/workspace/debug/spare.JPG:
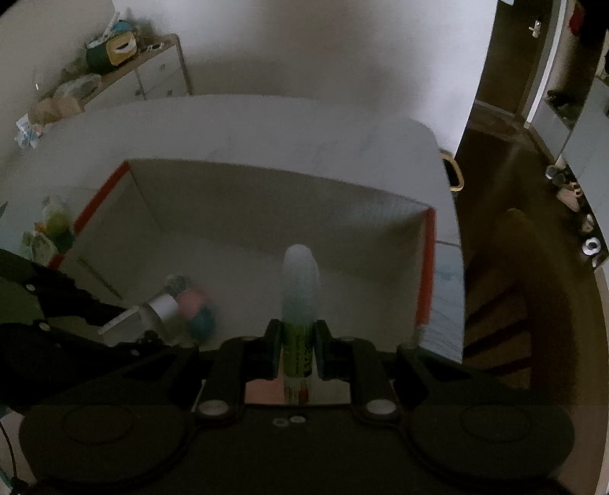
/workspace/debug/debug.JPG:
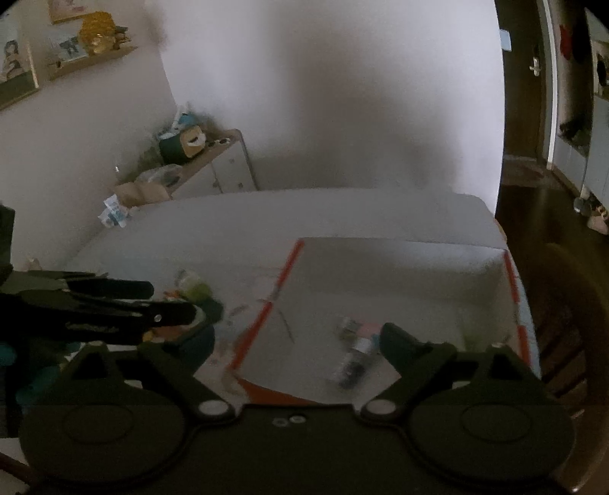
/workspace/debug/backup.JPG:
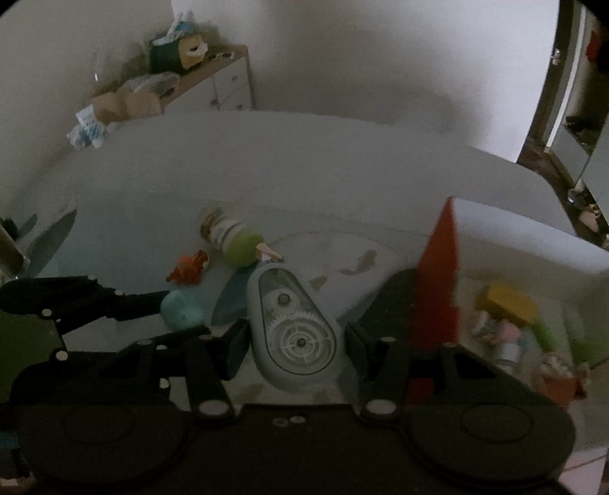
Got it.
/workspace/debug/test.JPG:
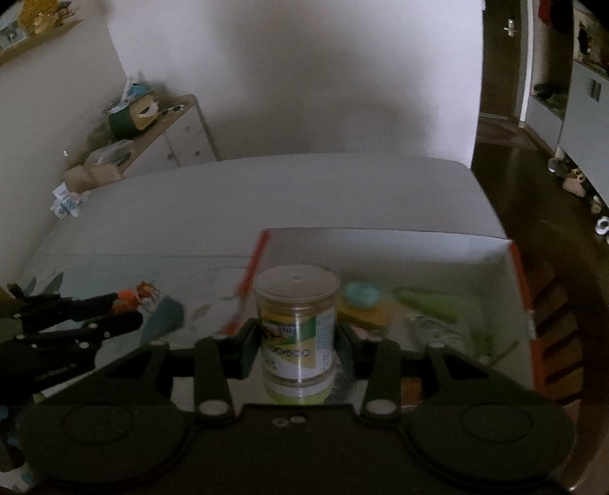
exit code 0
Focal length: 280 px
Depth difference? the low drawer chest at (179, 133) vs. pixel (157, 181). About 35.2 cm.
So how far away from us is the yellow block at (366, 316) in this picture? About 29.2 cm.
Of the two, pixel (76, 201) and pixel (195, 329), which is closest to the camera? Pixel (195, 329).
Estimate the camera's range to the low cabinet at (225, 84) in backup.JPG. About 87.9 cm.
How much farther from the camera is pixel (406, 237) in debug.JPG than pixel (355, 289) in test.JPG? 19.3 cm.
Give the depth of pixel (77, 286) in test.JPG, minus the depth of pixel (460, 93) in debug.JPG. -40.7 cm.
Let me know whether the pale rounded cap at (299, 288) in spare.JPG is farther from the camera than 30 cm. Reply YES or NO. NO.
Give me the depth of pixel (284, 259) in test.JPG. About 33.1 cm.
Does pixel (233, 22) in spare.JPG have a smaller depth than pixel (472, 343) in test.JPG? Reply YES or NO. NO.
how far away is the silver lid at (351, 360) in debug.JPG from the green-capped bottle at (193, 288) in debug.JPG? About 29.2 cm.
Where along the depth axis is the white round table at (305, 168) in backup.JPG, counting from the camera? About 42.0 cm.
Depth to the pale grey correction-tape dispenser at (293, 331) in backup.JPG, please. About 13.3 cm.
